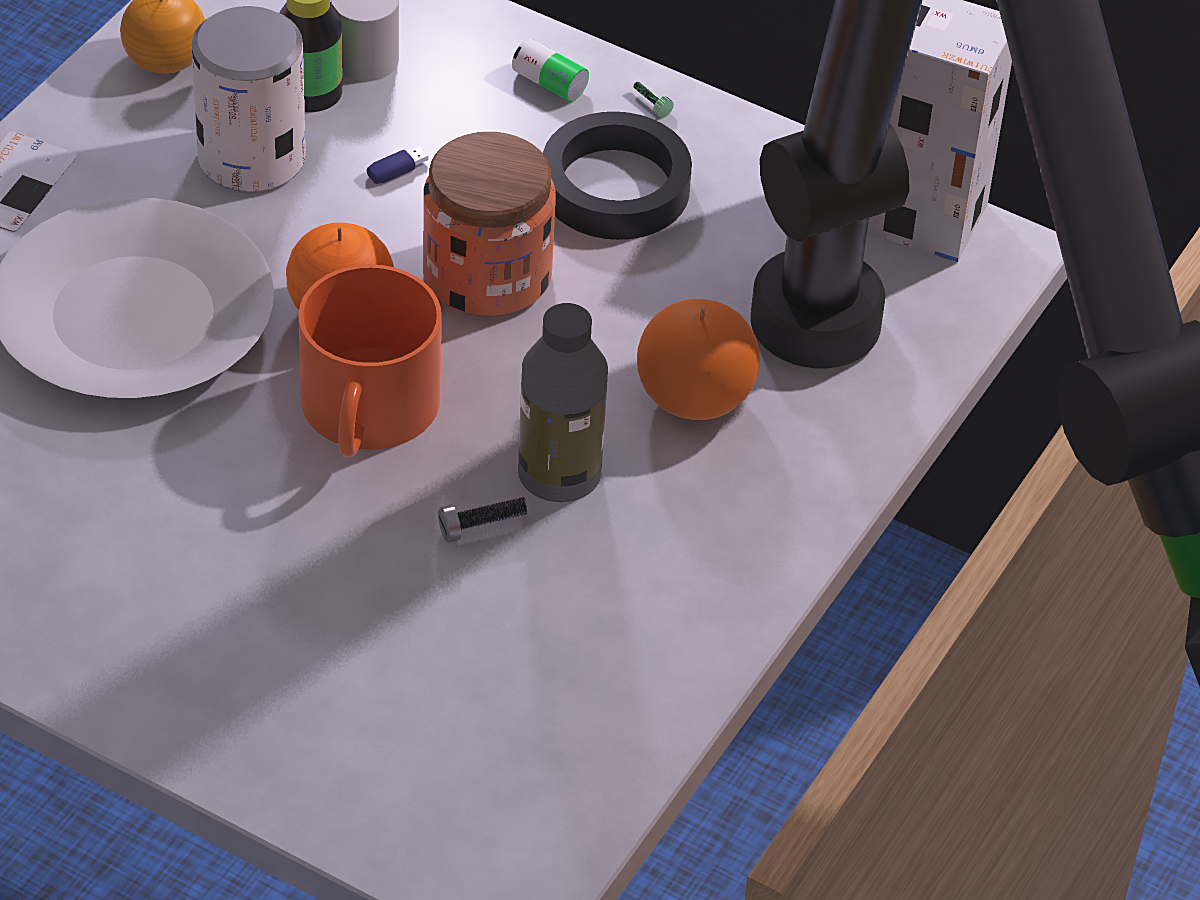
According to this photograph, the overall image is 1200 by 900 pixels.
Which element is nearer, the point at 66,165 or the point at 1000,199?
the point at 66,165

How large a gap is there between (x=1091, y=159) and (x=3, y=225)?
0.866 metres

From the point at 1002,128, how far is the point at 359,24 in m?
0.605

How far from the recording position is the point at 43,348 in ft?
7.574

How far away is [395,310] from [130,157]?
266 mm

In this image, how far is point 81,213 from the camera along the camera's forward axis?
238.3 centimetres

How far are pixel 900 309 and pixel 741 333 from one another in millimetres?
160

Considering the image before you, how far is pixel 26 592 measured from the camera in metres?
2.184

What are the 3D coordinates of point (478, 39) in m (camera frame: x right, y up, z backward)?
(-0.087, 0.295, -2.548)

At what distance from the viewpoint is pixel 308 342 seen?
2.232 meters

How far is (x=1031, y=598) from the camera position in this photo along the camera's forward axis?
6.732ft

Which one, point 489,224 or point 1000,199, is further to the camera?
point 1000,199

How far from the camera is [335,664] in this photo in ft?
7.073

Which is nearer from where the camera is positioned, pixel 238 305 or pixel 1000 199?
pixel 238 305

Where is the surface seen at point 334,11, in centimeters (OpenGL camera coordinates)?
(-18.3, 30.3, -245.1)

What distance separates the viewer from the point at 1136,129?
9.042ft

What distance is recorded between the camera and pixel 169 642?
2162 mm
